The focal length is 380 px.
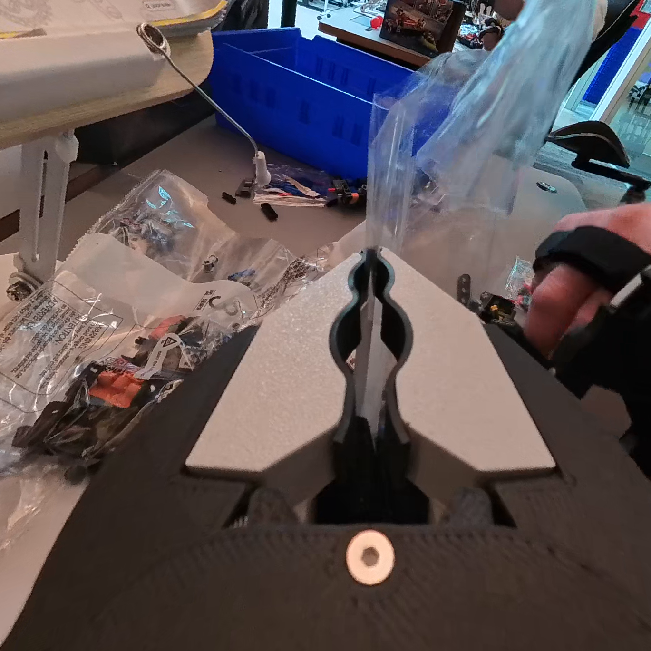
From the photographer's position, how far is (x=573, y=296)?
0.165 metres

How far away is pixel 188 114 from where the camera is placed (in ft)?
1.587

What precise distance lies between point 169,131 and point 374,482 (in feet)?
1.492

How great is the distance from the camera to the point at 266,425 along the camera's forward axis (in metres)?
0.075

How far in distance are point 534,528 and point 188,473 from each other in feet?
0.179

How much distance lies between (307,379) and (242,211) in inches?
13.43

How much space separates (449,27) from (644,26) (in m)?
3.291

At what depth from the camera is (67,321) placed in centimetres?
24.6

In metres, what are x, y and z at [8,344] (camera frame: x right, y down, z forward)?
(-0.160, 0.008, 0.222)

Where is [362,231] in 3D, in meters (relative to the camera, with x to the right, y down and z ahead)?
(0.028, -0.068, 0.267)

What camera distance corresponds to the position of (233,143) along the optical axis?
0.483 meters

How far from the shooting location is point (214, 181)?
0.417 meters

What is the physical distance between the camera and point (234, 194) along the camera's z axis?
406 mm

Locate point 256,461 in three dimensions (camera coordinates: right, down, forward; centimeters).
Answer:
(-1.1, 2.2, 6.9)

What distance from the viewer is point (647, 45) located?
2.798 meters

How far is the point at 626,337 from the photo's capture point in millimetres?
134

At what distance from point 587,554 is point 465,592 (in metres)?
0.020

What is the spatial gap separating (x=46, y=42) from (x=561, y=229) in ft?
0.779
